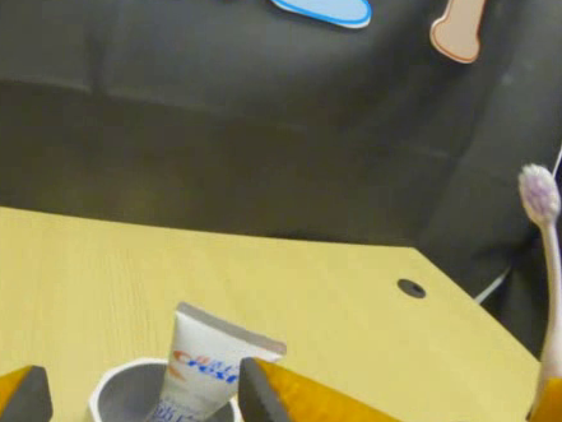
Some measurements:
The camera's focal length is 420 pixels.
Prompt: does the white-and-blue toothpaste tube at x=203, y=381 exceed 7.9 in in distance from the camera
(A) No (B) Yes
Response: A

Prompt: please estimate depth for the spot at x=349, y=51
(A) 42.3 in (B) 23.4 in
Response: B

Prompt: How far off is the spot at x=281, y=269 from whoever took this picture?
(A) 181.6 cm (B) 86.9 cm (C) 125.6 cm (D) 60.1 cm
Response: D

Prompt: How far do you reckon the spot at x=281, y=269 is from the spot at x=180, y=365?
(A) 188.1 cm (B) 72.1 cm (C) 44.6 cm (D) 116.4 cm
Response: C

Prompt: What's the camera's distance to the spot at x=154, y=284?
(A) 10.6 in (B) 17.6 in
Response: B

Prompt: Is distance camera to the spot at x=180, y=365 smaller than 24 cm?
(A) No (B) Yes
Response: B

